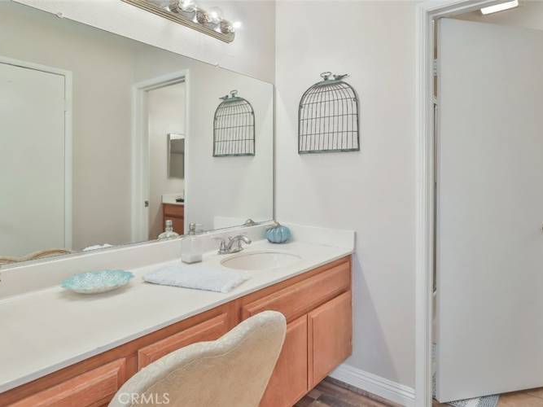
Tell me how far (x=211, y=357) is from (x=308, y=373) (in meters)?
0.98

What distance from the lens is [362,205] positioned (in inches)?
73.4

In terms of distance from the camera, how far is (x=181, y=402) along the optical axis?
0.70 meters

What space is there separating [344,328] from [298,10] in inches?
75.3

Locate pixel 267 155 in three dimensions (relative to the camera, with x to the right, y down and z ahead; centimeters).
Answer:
(-2, -31, 221)

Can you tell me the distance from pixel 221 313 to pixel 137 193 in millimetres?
721

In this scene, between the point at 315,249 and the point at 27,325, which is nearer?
the point at 27,325

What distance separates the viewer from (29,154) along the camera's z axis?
1.22 metres

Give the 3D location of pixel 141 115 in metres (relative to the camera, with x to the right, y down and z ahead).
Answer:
(-0.58, -0.39, 1.54)

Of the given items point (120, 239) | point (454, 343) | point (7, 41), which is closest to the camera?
point (7, 41)

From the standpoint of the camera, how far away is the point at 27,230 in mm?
1239

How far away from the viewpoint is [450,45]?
1737 millimetres

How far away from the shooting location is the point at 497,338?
1.79m

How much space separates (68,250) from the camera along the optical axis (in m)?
1.33

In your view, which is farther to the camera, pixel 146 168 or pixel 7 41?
pixel 146 168

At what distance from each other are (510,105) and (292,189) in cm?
128

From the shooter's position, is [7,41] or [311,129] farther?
[311,129]

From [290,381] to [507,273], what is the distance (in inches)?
50.7

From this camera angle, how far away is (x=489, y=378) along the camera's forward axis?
5.88 feet

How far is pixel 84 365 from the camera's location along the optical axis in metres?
0.81

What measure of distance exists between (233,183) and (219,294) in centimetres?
100

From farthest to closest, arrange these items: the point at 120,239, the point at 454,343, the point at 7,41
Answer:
1. the point at 454,343
2. the point at 120,239
3. the point at 7,41

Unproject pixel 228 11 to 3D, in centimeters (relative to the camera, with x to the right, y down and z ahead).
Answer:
(-24, -107, 190)
